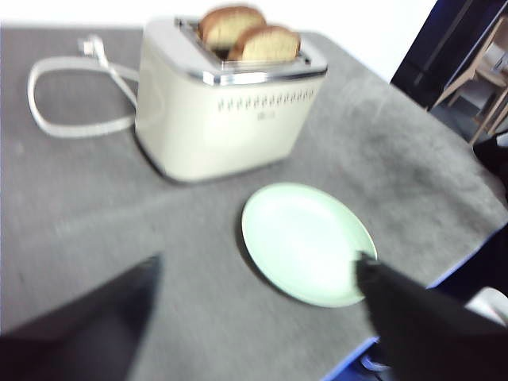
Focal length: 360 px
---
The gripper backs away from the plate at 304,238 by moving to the left.
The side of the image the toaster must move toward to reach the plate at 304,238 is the right.
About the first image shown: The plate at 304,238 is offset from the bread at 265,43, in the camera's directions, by 5.8 centimetres right, 25.2 centimetres down and 7.6 centimetres forward.
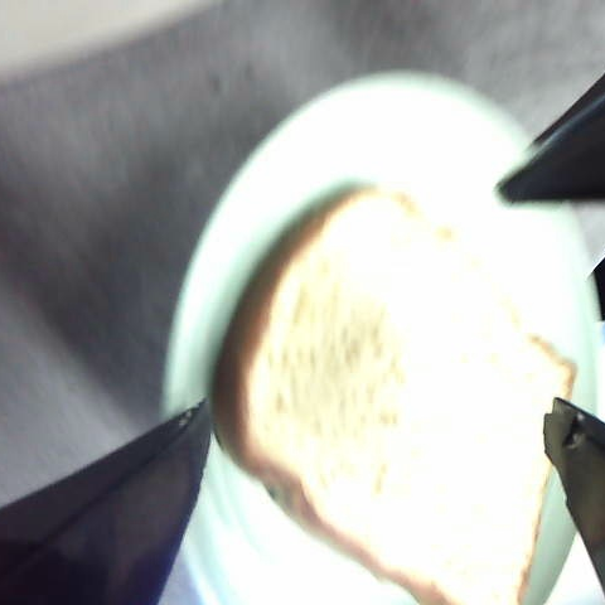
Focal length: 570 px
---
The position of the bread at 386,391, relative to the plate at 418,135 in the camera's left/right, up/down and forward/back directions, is 1.4 centimetres left, 9.7 centimetres down and 4.7 centimetres back.
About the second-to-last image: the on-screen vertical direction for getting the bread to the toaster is down
